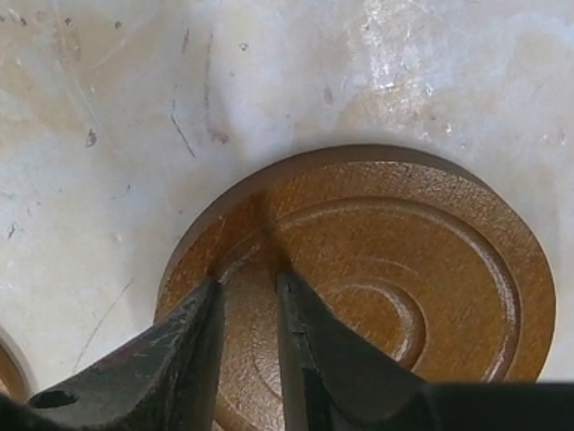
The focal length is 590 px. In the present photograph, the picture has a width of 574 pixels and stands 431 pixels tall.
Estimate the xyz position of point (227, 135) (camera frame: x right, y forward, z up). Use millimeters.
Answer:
(-15, 142, 19)

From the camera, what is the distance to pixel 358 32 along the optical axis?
0.13m

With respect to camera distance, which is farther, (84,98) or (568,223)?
(568,223)

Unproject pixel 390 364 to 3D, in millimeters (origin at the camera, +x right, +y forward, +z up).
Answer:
(16, 91, -23)

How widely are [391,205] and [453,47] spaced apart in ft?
0.13

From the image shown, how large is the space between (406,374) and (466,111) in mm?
82

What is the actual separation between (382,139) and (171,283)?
6.5 centimetres

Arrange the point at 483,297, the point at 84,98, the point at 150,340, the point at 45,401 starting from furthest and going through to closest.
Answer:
the point at 483,297, the point at 84,98, the point at 150,340, the point at 45,401

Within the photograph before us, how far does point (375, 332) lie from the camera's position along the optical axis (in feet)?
0.54

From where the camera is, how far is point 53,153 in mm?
138

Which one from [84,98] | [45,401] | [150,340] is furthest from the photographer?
[84,98]

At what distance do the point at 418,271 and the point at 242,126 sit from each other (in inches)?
2.32

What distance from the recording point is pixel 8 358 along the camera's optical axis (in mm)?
162

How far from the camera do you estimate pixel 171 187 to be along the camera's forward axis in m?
0.15

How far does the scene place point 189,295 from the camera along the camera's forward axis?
4.93 inches

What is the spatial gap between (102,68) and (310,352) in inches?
3.16

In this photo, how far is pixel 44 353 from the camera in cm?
16.4

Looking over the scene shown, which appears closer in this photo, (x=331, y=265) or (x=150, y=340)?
(x=150, y=340)

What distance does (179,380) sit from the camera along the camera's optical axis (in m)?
0.09

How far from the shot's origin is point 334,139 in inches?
5.73

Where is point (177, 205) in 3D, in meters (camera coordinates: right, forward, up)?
(-0.028, 0.148, 0.003)

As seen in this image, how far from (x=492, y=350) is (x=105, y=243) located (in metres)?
0.11

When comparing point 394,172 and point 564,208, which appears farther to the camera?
point 564,208
